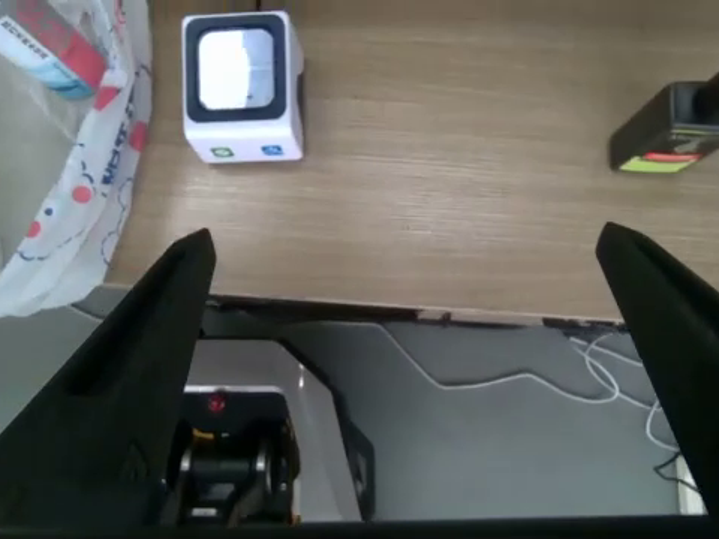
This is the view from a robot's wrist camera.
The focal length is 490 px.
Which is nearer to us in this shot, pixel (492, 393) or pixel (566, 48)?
Between pixel (492, 393) and pixel (566, 48), the one more in the foreground is pixel (566, 48).
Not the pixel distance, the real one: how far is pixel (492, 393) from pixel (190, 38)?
Measured point to point, pixel (492, 393) and pixel (190, 38) are 98.0 centimeters apart.
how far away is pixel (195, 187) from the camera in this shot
The depth of pixel (195, 187) is 45.8 centimeters.
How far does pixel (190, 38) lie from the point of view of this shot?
From the lens, pixel (190, 38) is about 40.8 centimeters away.
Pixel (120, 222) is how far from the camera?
Along the camera's viewing axis, pixel (120, 222) is 44.2 centimeters out.
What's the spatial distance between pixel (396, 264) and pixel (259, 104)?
Measured point to point, pixel (396, 264) and pixel (259, 104) are 17.8 centimeters apart.
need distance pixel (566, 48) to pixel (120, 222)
The estimated distance from pixel (120, 222) to pixel (566, 48) is 44.5 centimeters.
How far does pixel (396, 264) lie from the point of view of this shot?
In this image, the depth of pixel (396, 264) is roughly 43.7 centimeters.
